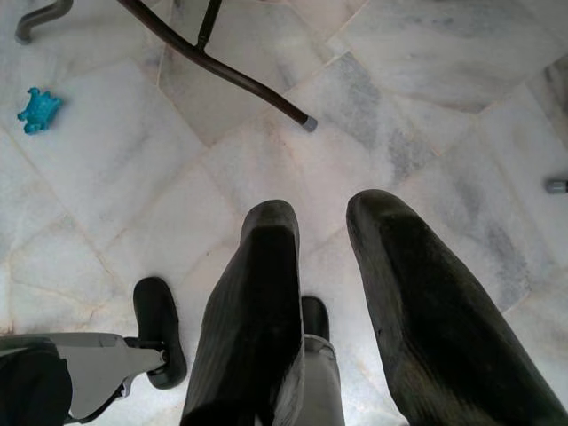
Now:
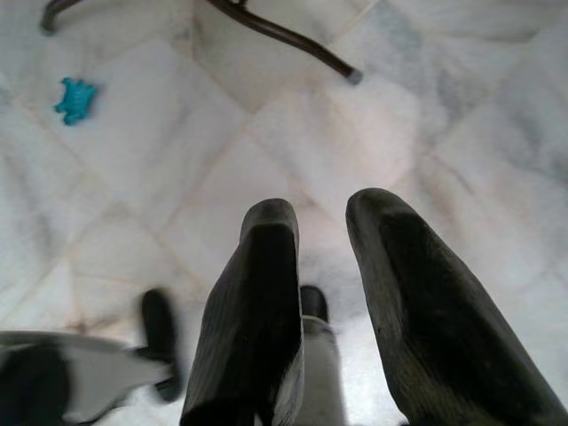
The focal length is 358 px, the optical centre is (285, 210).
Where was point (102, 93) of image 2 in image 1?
[66, 107]
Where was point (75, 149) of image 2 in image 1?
[33, 158]
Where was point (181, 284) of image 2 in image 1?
[116, 304]
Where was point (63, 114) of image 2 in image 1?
[25, 122]
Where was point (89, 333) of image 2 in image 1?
hidden
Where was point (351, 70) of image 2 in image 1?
[308, 118]
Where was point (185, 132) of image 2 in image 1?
[141, 156]
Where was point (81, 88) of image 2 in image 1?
[46, 99]
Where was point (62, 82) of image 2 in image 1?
[28, 91]
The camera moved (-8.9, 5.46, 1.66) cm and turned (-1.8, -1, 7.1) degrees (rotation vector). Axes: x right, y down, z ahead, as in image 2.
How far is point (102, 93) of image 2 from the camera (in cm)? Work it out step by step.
Same point in image 1: (66, 107)
Lens distortion: small
Without the rotation = (66, 107) rotated by (1.8, 1, -7.1) degrees = (61, 123)
Shift in x = 61 - 102 = -41 px
Pixels from centre = 61 - 285 = -224 px
Depth = (focal length * move right - pixels from centre * move ahead) / shift = (358 * (-8.9) - (-224) * 1.66) / (-41) = (-3186.2 - (-371.84)) / (-41) = -2814.36 / (-41) = 68.6 cm
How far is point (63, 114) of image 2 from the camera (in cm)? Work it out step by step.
Same point in image 1: (25, 122)
Lens distortion: small
Without the rotation = (25, 122) rotated by (1.8, 1, -7.1) degrees = (23, 144)
Shift in x = 23 - 63 = -40 px
Pixels from centre = 23 - 285 = -262 px
Depth = (focal length * move right - pixels from centre * move ahead) / shift = (358 * (-8.9) - (-262) * 1.66) / (-40) = (-3186.2 - (-434.92)) / (-40) = -2751.28 / (-40) = 68.8 cm
